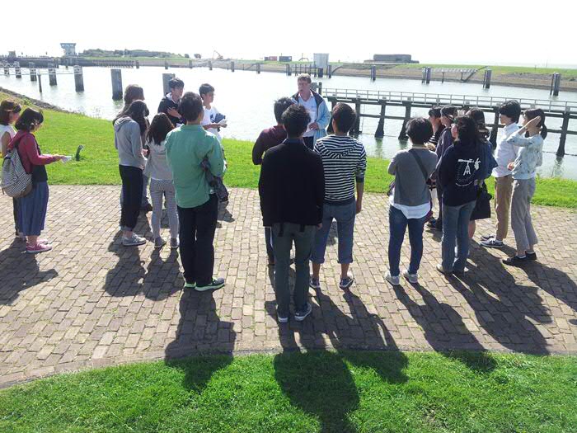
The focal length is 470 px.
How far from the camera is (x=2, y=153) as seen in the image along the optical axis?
6031 millimetres

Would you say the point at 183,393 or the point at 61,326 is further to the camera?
the point at 61,326

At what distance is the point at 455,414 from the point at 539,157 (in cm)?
389

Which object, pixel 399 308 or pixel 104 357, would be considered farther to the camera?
pixel 399 308

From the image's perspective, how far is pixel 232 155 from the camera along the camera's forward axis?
1339 centimetres

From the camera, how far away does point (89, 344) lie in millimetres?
4191

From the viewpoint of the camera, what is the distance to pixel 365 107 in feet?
156

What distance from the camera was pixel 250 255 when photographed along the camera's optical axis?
247 inches

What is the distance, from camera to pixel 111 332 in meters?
4.39

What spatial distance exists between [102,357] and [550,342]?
4.01 m

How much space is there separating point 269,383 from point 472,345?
194cm

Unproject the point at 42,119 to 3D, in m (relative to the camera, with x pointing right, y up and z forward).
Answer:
(-3.12, 1.24, 6.02)

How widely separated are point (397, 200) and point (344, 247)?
776 millimetres

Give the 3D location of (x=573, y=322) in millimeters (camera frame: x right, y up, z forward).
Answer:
(2873, -1064, 4781)

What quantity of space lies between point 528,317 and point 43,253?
5.84m

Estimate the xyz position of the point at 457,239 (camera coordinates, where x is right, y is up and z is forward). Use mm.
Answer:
(2046, -280, 5754)

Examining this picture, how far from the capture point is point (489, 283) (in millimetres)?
5617

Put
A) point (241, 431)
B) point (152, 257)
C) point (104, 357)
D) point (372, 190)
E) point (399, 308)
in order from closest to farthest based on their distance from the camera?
point (241, 431)
point (104, 357)
point (399, 308)
point (152, 257)
point (372, 190)

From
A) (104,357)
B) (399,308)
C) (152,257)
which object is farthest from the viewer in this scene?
(152,257)

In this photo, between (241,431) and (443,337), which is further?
(443,337)

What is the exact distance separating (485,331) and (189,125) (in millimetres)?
3485

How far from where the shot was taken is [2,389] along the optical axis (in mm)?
3574

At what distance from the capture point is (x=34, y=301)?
494 centimetres
